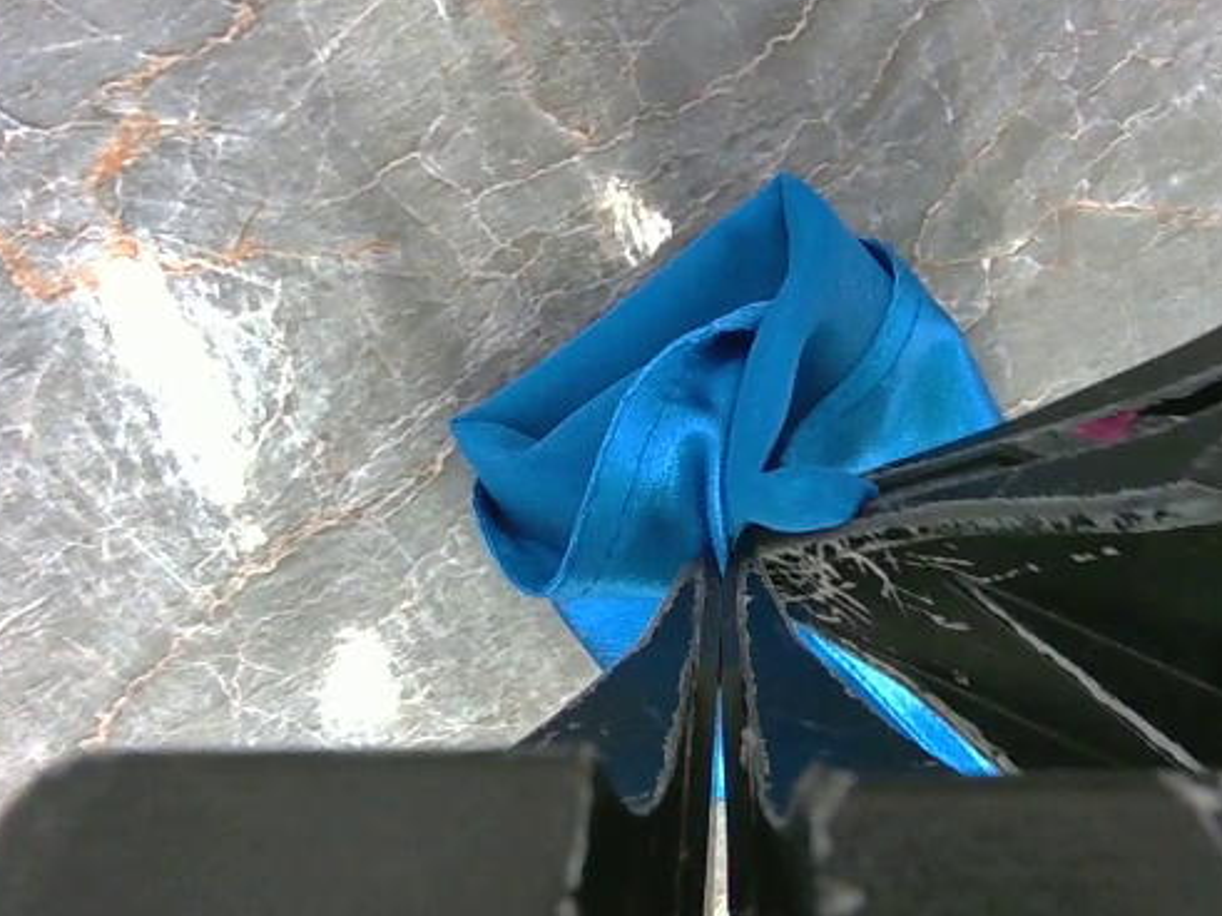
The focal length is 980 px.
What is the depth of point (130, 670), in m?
0.157
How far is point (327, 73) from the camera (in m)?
0.140
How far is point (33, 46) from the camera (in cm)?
12.8
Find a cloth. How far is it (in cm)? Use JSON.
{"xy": [782, 364], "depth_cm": 14.1}
